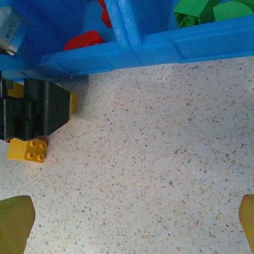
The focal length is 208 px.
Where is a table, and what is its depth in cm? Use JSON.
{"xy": [174, 158], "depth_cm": 21.1}
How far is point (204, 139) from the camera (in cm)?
20.3
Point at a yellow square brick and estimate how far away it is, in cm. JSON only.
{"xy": [27, 150], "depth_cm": 27.3}
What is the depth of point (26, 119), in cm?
20.8
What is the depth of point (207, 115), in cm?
20.9
